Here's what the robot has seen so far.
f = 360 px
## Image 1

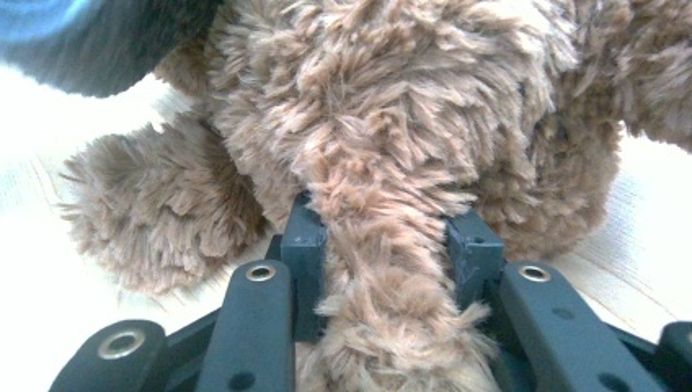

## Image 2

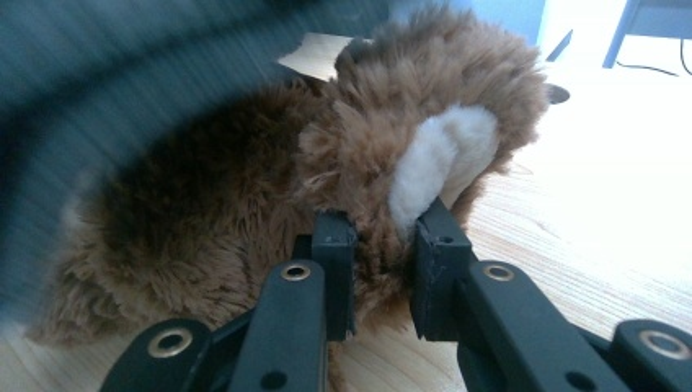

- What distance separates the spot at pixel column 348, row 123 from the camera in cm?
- Roughly 8.5 centimeters from the viewpoint.
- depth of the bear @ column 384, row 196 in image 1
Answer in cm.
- It's 8.1 centimeters away.
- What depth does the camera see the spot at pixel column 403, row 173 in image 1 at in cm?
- It's roughly 8.3 centimeters from the lens.
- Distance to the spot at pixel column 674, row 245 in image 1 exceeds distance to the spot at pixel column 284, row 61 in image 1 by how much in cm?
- 5.0 centimeters.
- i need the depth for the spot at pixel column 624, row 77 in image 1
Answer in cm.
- About 8.3 centimeters.
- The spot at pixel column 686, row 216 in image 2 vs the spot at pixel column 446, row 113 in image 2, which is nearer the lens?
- The spot at pixel column 446, row 113 in image 2 is in front.
